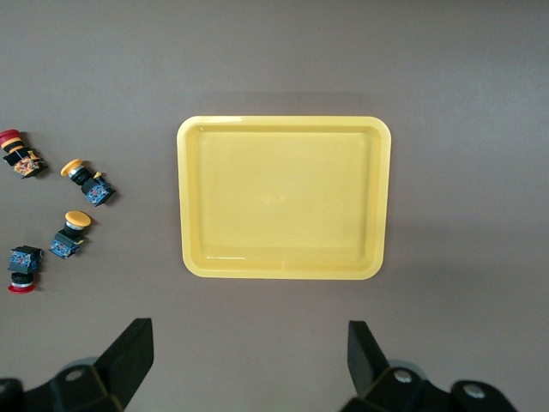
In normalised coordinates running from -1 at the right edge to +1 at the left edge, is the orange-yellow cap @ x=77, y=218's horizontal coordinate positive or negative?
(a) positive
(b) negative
(a) positive
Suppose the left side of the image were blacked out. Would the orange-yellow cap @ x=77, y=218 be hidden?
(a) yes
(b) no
(a) yes
